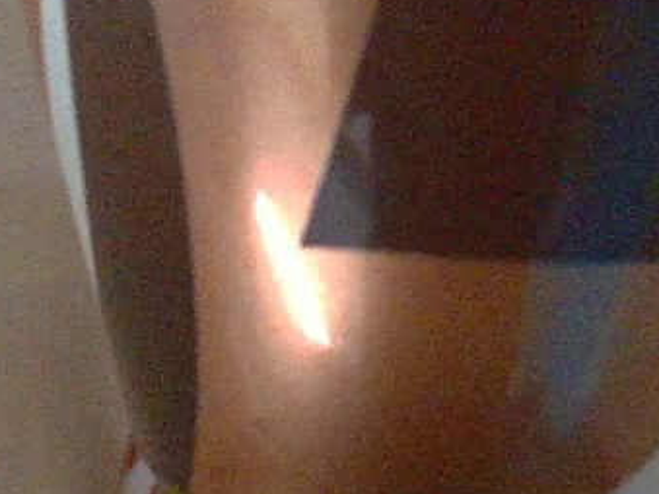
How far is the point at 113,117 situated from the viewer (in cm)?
6.0

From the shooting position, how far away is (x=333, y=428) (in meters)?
0.055

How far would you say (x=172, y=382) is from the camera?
0.200 ft

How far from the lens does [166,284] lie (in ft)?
0.195

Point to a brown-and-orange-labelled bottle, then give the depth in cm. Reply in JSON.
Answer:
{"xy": [467, 189], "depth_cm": 5.2}

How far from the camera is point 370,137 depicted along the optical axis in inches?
2.05

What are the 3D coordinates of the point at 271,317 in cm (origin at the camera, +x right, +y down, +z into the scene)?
(-0.4, 0.5, 5.5)

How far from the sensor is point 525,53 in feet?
0.168

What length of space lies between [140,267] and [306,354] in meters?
0.016

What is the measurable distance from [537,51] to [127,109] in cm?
3.0

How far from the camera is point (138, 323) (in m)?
0.062

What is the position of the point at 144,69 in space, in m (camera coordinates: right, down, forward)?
(-0.014, -0.013, 0.057)

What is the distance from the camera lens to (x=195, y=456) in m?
0.060
